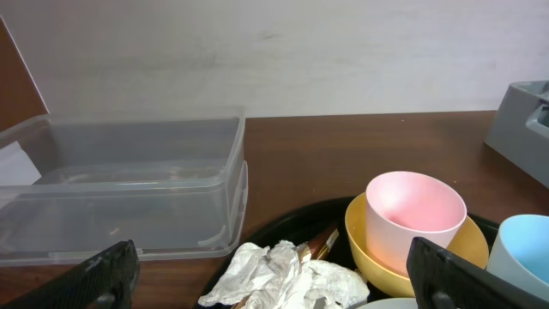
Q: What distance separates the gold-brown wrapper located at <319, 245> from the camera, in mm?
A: 269 mm
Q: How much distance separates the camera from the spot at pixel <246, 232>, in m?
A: 0.33 m
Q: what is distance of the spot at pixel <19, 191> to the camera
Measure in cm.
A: 25 cm
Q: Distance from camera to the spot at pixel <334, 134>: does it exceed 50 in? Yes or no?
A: no
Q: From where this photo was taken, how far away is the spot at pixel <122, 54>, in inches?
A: 22 in
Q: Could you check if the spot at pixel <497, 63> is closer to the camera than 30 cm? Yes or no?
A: no
